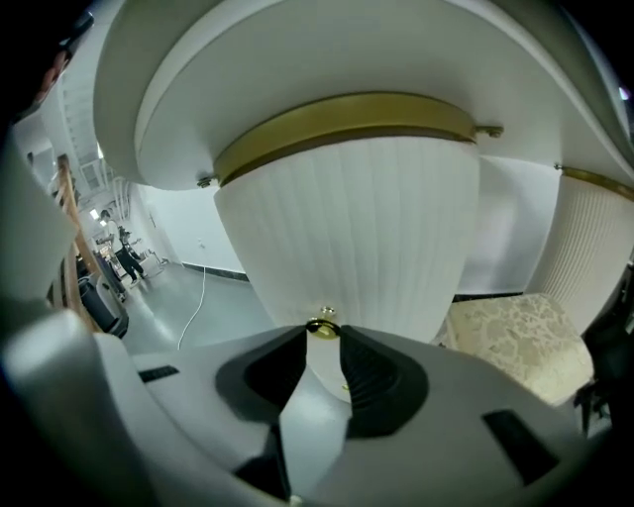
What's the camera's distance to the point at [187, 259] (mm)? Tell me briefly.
1680 mm or so.
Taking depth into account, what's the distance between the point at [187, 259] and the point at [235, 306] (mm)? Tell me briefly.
Looks like 1452 mm.
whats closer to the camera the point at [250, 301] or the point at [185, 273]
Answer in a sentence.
Pretty sure it's the point at [250, 301].
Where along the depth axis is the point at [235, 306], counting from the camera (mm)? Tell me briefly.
975 mm.
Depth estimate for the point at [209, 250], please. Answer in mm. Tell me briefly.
About 1294 mm.
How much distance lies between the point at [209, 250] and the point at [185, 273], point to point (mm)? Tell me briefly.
About 823 mm.
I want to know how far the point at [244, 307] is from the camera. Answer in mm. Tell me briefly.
956 mm or so.
